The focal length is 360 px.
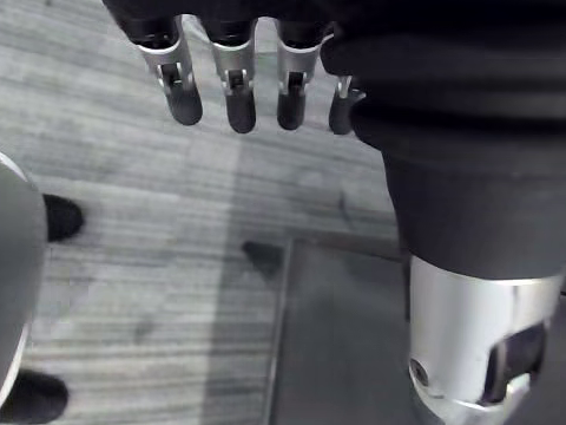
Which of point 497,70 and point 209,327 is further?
point 209,327

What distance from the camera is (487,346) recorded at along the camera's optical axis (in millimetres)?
72

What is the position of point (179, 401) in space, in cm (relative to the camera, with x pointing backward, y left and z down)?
(-61.1, 17.6, 32.3)

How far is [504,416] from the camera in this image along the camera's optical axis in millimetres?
91

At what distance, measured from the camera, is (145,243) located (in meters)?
0.583

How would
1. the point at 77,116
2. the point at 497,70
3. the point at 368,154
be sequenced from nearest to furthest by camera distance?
1. the point at 497,70
2. the point at 77,116
3. the point at 368,154

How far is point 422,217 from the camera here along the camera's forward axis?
2.56 inches

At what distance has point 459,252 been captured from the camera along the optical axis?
0.065 meters

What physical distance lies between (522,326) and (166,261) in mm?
586

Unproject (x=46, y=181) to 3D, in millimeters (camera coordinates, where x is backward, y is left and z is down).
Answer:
(-518, 353, -47)

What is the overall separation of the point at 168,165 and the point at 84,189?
0.439ft

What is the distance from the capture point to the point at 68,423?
0.536 metres

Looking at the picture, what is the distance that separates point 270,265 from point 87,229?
0.324m

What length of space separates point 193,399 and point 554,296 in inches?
26.21

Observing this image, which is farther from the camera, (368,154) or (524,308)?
(368,154)

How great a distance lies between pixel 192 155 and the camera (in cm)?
61.6

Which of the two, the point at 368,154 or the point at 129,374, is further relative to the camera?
the point at 368,154

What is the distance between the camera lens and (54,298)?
525 millimetres

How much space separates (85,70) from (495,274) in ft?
2.084

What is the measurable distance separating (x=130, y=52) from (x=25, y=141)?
0.213 m

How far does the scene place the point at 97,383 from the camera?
1.812ft

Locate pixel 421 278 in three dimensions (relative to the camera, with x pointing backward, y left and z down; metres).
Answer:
(-0.073, -0.028, 0.013)

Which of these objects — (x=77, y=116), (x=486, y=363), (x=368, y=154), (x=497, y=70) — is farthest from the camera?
(x=368, y=154)
